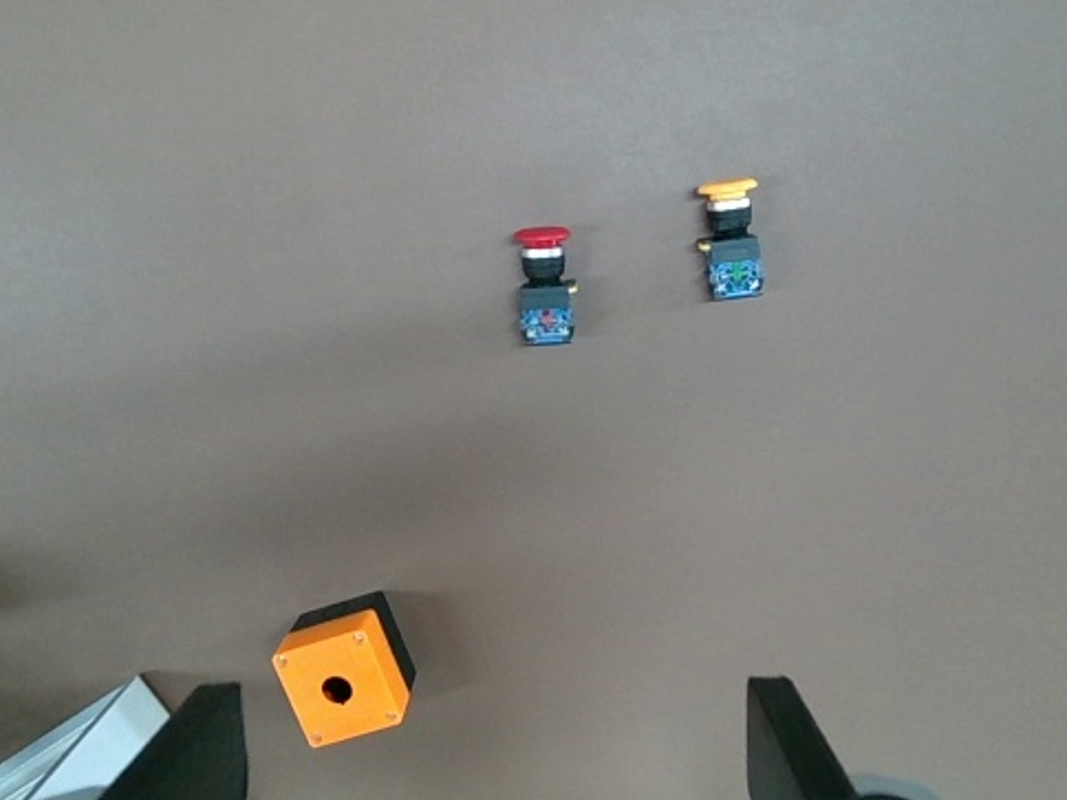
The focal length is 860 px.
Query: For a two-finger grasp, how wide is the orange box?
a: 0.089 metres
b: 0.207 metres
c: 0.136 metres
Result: a
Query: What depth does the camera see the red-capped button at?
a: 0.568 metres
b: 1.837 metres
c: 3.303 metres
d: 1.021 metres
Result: a
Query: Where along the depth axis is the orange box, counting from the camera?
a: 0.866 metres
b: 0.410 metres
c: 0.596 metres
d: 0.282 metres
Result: c
